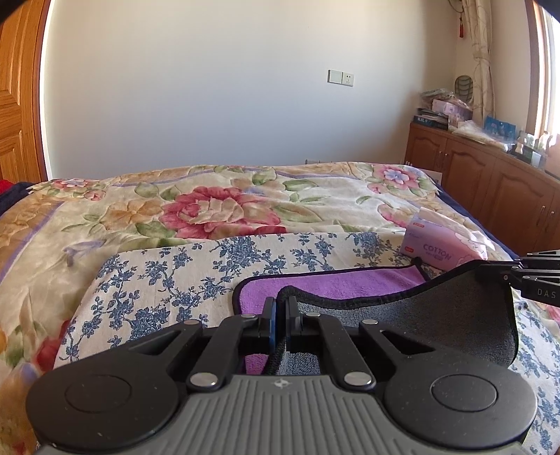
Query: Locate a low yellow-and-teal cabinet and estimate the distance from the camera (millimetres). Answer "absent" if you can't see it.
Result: absent
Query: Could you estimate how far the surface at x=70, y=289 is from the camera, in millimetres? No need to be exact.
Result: approx. 297 millimetres
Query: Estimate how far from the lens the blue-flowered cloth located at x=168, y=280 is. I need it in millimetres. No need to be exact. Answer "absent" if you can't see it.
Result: approx. 326 millimetres
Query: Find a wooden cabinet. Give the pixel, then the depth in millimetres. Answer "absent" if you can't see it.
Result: x=490, y=189, 1006 millimetres
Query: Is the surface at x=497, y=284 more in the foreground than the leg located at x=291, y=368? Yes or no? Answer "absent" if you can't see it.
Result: absent
